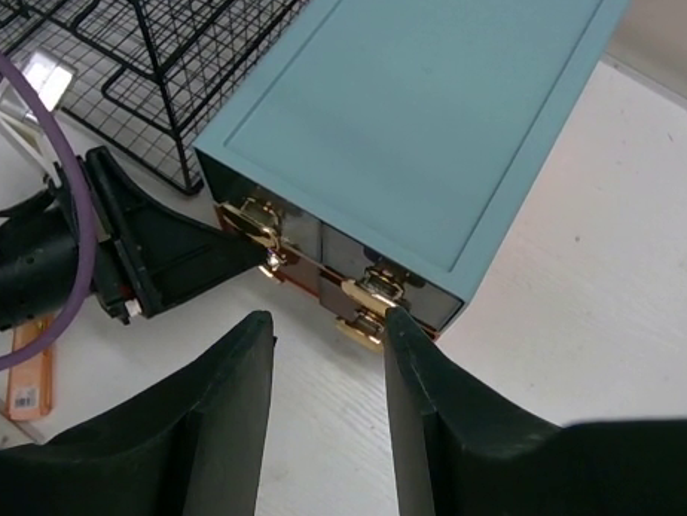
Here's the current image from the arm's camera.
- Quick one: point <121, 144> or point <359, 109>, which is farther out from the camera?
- Point <121, 144>.
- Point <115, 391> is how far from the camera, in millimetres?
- 400 mm.
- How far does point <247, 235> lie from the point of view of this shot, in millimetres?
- 361 mm.
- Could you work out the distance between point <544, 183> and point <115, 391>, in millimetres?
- 359 mm.
